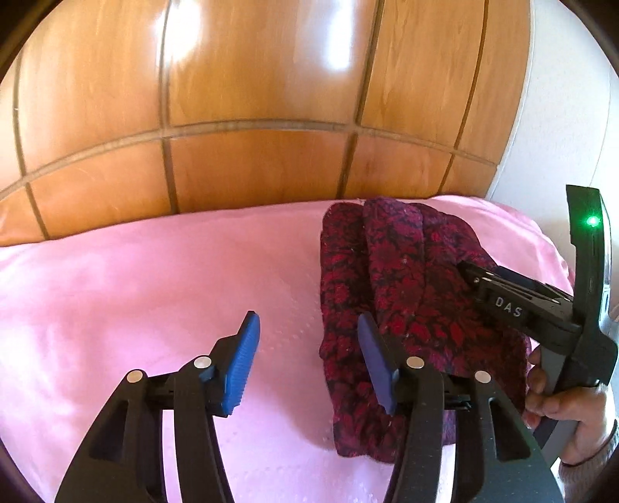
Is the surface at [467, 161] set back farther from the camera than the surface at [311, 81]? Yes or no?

Yes.

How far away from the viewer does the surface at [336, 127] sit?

Approximately 45.7 cm.

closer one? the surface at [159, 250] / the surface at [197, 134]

The surface at [159, 250].

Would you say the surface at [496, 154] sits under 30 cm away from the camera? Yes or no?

No.

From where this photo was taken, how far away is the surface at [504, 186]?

Approximately 76.8 cm.

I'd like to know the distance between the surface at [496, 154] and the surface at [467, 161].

Approximately 23.7 cm.

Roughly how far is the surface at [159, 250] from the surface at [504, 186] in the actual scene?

Approximately 122.8 cm.

